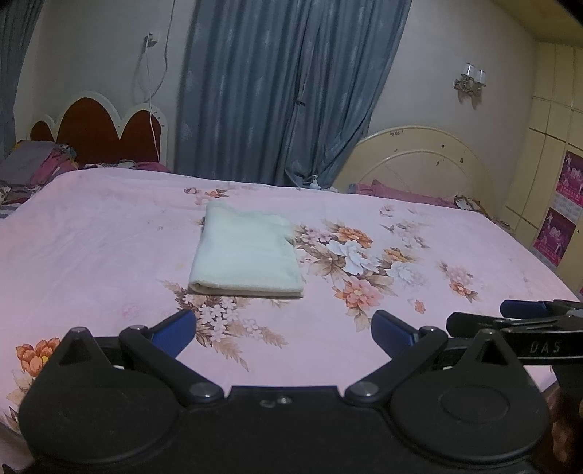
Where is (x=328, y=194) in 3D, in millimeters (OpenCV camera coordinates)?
(147, -182, 910)

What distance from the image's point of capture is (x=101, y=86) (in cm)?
144.3

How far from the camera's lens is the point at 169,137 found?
1.740 metres

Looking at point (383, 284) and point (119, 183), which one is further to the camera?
point (119, 183)

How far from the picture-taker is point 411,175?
2039 mm

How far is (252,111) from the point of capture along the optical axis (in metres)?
1.693

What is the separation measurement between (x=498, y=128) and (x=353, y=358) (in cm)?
285.0

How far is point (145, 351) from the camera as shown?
0.245 feet

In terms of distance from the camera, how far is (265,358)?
0.322m

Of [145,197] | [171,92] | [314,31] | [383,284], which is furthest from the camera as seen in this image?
[171,92]

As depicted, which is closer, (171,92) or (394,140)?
(171,92)

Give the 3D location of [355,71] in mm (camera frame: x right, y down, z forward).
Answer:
(500, -1263, 1606)

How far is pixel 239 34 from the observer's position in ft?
4.549

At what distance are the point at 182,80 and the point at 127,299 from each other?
5.951ft

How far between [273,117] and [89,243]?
1571mm

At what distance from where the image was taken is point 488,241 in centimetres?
81.5

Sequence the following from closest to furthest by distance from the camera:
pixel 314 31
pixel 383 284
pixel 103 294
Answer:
pixel 103 294
pixel 383 284
pixel 314 31

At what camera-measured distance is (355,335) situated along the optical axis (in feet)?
1.247

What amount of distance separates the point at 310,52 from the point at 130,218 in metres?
1.649

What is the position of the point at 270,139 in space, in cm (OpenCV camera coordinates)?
(-10.3, -75.2, 178.3)

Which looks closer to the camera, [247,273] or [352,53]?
[247,273]

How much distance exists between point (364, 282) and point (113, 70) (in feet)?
7.250

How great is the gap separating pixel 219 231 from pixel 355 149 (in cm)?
169.5
